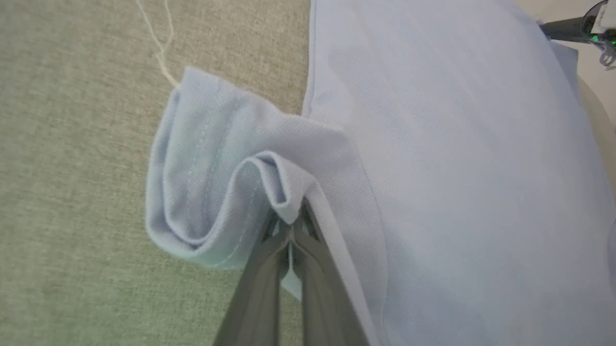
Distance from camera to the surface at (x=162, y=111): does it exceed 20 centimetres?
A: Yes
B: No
B: No
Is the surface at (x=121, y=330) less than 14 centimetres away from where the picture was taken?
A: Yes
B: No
A: Yes
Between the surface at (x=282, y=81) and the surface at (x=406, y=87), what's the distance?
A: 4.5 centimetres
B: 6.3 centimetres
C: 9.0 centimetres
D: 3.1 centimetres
C: 9.0 centimetres
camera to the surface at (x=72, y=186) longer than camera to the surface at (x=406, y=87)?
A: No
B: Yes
A: No
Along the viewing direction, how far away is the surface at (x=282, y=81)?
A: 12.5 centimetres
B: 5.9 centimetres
A: 12.5 centimetres
